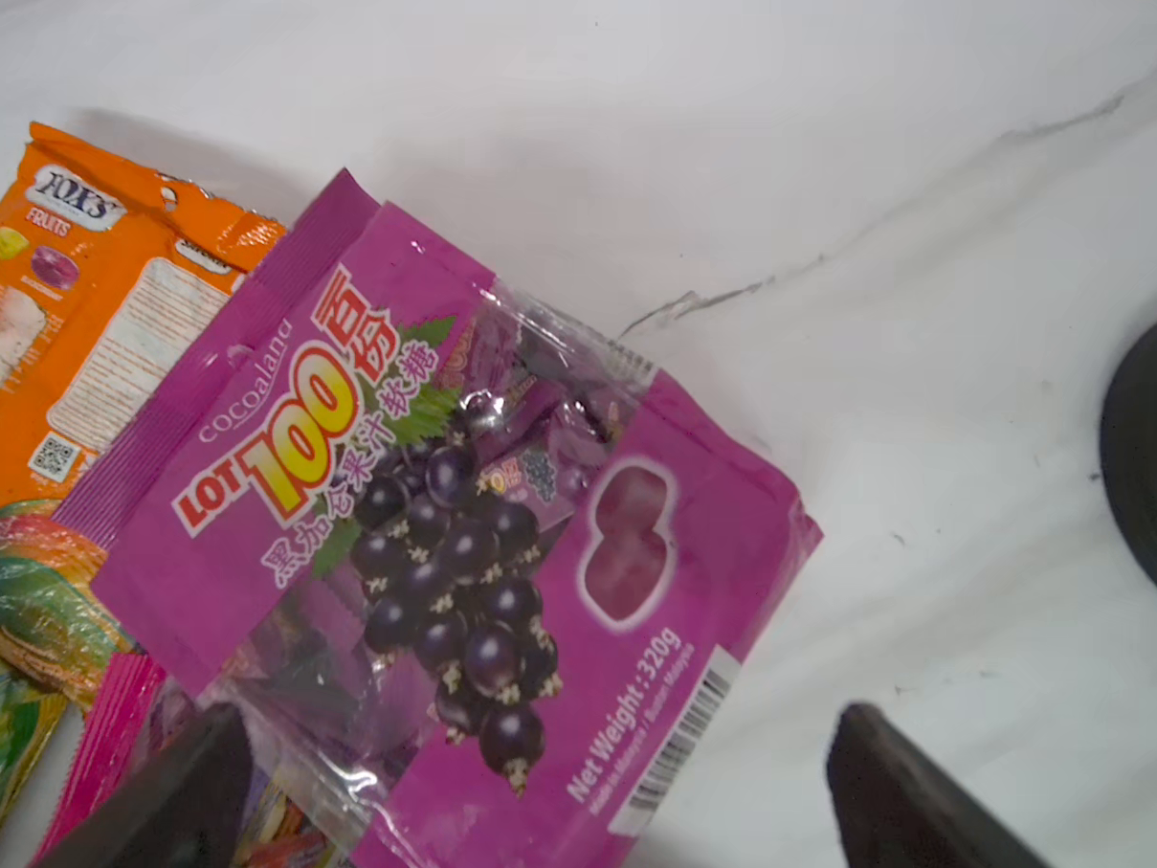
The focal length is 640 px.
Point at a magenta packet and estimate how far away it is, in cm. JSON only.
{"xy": [471, 502], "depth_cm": 17.2}
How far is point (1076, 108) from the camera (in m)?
0.247
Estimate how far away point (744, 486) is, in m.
0.165
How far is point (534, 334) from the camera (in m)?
0.177
